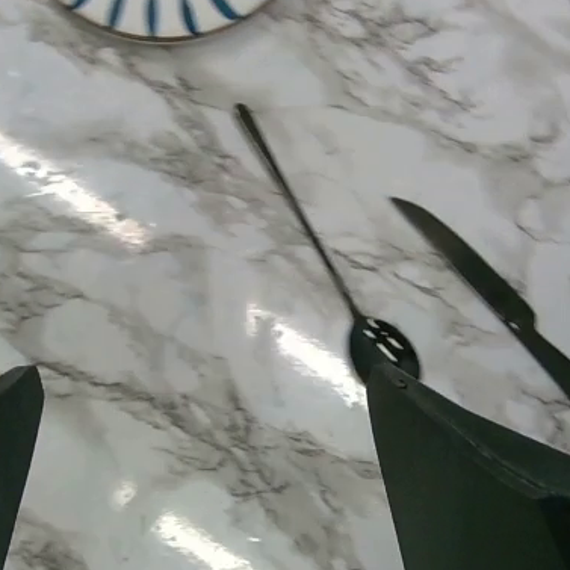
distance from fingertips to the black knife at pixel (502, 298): 0.296 meters.
